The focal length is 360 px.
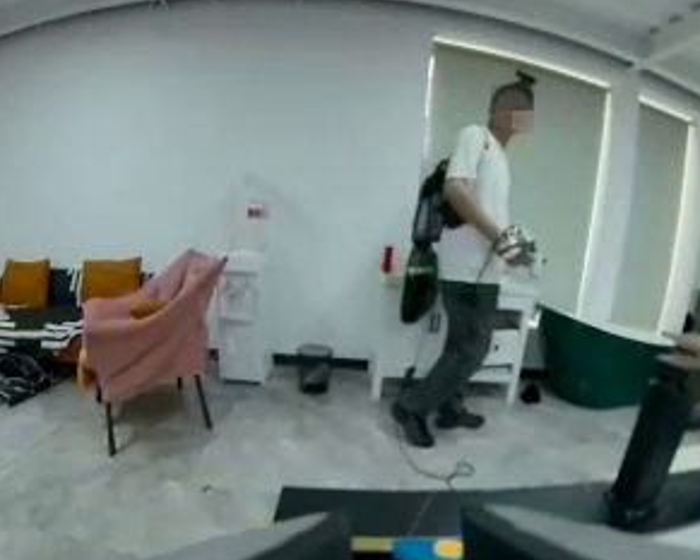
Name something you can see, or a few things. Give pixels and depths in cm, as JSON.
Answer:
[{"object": "person", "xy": [465, 292], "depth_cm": 153.3}]

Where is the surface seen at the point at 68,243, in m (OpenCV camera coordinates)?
(-2.056, -0.318, 2.370)

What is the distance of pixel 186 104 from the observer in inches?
89.93

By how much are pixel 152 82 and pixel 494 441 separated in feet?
10.09

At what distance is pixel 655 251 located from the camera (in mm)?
2477

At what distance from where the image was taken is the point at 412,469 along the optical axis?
55.66 inches

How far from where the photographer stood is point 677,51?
1696mm

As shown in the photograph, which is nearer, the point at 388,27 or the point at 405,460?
the point at 405,460

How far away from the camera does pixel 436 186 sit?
157.5 centimetres

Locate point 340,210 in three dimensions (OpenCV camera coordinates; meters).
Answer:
(-0.066, -0.458, 2.388)

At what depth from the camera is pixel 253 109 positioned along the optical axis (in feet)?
7.55

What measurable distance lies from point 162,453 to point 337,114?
216.5 centimetres

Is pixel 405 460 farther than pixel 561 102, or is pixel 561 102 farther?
pixel 561 102

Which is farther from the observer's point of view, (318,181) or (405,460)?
(318,181)

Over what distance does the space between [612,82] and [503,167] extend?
182.5 centimetres

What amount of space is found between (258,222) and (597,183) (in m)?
2.50

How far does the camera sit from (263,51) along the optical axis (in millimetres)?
2250

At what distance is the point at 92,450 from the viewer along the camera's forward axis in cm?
132.2
